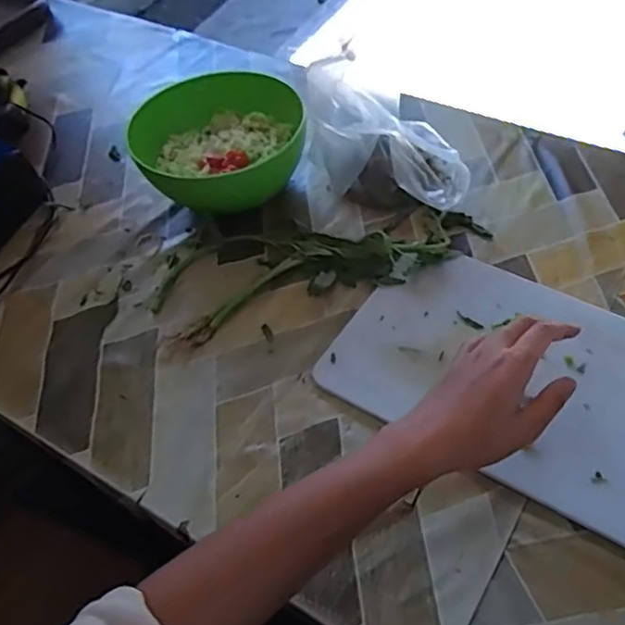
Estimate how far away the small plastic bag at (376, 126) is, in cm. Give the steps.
Edge pixels: (328, 47), (328, 234)
Physical span: about 19.2 cm
Apparent span = 234 - 47 = 187 px
Focal length: about 610 px
Distance = focal length * physical span / apparent span = 610 * 19.2 / 187 = 62.6 cm
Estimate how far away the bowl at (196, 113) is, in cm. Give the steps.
Edge pixels: (125, 139), (304, 139)
Physical span: about 19.9 cm
Apparent span = 304 - 125 = 179 px
Distance = focal length * physical span / apparent span = 610 * 19.9 / 179 = 67.8 cm
